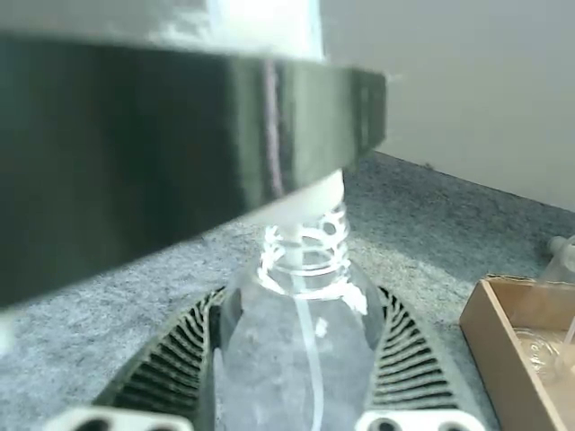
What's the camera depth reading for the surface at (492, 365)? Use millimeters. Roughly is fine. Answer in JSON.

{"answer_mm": 239}

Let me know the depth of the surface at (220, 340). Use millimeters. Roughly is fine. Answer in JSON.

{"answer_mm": 108}

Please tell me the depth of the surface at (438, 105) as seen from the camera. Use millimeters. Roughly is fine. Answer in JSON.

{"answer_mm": 426}

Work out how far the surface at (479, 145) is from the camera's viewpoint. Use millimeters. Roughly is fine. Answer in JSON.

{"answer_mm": 432}

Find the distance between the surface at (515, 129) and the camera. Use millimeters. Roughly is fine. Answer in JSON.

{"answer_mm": 411}

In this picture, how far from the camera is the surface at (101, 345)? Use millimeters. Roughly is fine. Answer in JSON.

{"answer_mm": 229}

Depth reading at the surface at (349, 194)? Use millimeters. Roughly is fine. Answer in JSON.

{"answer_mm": 394}

